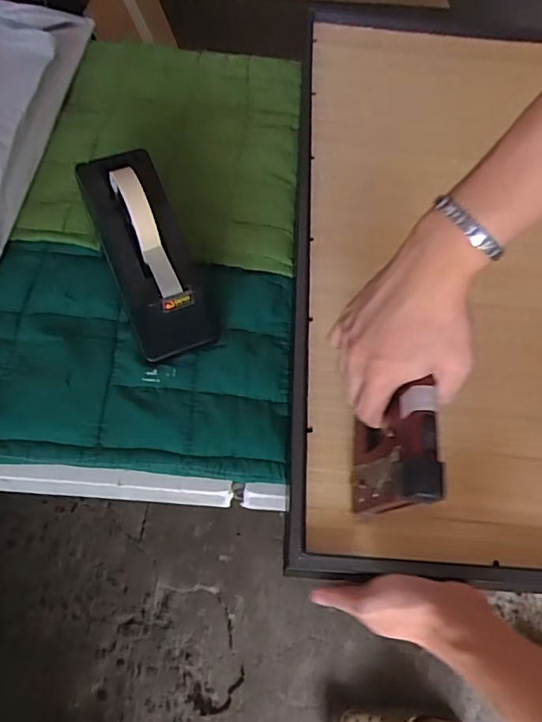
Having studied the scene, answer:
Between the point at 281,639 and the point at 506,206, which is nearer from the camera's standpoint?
the point at 506,206

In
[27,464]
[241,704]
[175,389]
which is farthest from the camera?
[241,704]

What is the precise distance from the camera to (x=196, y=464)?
50.2 centimetres

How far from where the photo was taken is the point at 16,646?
3.459 feet

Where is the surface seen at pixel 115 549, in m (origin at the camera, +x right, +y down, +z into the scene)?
(-0.316, 0.383, 1.149)

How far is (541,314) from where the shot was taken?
2.005 ft

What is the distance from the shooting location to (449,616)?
38.9 centimetres

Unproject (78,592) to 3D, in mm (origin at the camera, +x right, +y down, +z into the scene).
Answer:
(-380, 456, 1115)

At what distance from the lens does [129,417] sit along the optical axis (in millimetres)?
523

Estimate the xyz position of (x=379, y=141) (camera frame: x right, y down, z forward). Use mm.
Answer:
(148, -299, 768)

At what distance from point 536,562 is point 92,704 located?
89.5 centimetres

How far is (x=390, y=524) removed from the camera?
1.562 feet

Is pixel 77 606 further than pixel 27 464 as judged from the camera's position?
Yes

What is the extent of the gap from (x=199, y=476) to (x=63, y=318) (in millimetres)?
223

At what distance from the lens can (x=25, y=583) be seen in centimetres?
111.1

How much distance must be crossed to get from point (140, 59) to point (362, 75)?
0.331m

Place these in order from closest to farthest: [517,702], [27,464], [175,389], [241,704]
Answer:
[517,702] → [27,464] → [175,389] → [241,704]

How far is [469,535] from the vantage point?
47.8cm

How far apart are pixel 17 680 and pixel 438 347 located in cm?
104.3

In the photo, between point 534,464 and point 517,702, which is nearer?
point 517,702

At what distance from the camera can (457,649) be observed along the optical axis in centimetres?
37.3

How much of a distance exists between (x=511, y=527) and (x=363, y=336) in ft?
0.750

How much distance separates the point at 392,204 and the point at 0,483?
1.747ft
